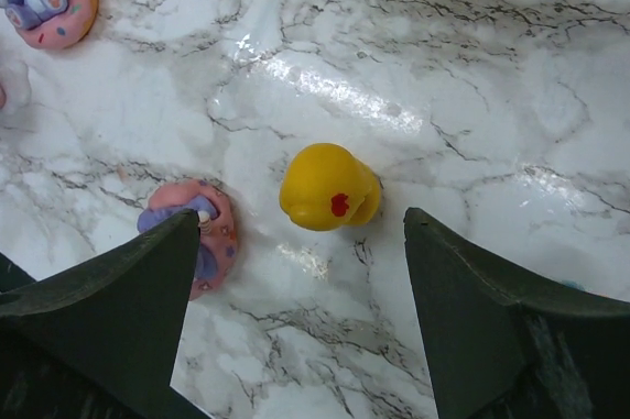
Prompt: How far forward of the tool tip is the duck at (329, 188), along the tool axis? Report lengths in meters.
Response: 0.022

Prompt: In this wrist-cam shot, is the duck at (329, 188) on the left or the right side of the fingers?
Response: right

